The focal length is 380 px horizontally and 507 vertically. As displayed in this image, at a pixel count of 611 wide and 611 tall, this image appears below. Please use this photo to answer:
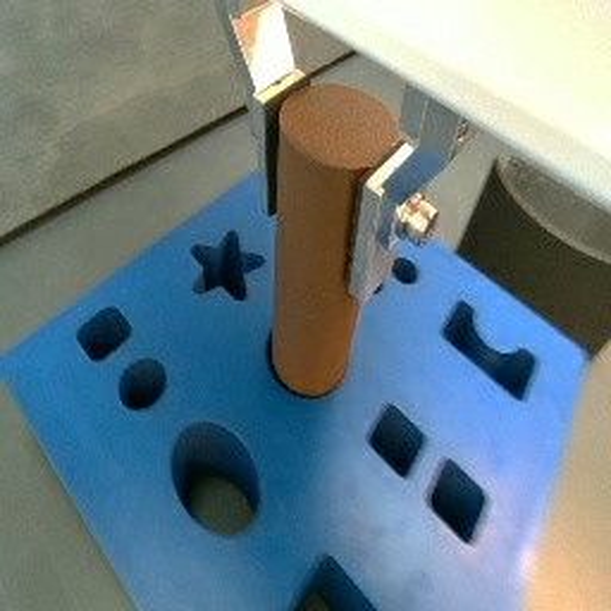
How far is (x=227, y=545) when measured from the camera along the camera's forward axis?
149 millimetres

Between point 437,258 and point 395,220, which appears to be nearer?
point 395,220

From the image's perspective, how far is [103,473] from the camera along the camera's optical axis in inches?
6.23

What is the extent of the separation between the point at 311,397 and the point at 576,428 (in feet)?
0.64

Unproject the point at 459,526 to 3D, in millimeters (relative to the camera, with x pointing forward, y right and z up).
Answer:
(184, 80, -81)

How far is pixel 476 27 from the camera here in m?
0.07

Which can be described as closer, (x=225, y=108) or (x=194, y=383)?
(x=194, y=383)

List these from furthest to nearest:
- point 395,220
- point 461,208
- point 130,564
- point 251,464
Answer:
point 461,208 → point 251,464 → point 130,564 → point 395,220

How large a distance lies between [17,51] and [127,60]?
0.08m

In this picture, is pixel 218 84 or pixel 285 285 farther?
pixel 218 84

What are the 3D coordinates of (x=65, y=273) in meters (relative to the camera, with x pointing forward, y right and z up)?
(0.277, -0.174, 0.020)

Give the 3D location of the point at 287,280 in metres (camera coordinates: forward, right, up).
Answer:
(0.149, -0.004, 0.008)

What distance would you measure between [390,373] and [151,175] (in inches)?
10.45

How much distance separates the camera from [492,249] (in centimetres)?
30.2

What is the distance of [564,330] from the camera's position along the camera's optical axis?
11.36 inches

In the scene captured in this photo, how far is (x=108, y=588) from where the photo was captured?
181 millimetres

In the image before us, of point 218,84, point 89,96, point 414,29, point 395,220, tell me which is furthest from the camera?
point 218,84

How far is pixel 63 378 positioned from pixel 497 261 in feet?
1.01

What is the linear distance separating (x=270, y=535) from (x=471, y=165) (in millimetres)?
378

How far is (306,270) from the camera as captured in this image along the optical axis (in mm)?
140

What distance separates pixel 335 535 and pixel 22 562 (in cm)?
15.5

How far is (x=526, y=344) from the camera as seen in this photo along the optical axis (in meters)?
0.22

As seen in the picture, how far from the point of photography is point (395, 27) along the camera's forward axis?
0.08 m
